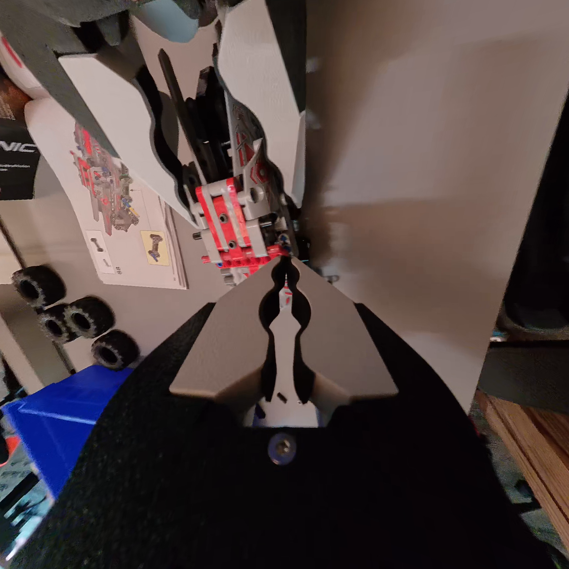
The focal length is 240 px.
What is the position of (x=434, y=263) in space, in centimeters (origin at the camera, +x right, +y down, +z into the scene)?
(13.0, -1.8, 20.7)

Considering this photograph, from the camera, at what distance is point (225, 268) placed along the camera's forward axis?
178mm

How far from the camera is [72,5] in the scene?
0.248 ft

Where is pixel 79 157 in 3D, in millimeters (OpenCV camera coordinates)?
(-205, -127, 238)

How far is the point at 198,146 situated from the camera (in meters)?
0.15

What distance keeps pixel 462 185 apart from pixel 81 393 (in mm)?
478

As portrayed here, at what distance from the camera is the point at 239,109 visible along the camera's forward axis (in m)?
0.13

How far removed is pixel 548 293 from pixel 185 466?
0.34 meters

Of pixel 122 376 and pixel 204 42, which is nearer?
pixel 204 42

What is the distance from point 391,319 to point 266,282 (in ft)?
0.57

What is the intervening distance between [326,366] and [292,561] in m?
0.04

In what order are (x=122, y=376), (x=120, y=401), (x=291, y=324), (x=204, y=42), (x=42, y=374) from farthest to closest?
(x=42, y=374) → (x=122, y=376) → (x=291, y=324) → (x=204, y=42) → (x=120, y=401)

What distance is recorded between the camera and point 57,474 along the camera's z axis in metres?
0.35

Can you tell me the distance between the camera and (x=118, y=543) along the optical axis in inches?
1.51

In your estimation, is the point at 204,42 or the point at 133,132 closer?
the point at 133,132

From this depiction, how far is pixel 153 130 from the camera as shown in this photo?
0.367 feet

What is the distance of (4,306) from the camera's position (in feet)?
1.28

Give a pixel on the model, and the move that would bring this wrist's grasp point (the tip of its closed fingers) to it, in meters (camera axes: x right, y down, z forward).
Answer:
[228, 221], offset (-0.033, -0.023, -0.012)
